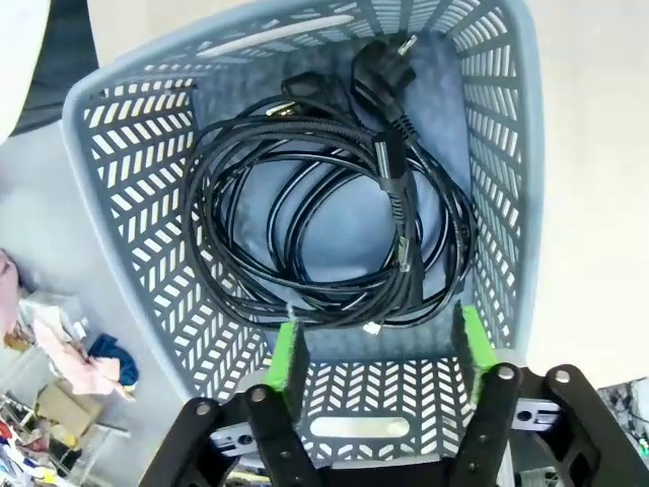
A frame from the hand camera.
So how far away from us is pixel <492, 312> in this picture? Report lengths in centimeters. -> 21.9 cm
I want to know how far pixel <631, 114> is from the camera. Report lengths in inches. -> 7.8 in
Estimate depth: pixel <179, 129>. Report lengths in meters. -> 0.250 m
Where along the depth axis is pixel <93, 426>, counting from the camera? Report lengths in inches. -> 99.3 in
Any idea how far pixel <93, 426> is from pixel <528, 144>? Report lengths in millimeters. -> 3584 mm
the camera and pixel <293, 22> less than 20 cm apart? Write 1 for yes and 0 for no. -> 1
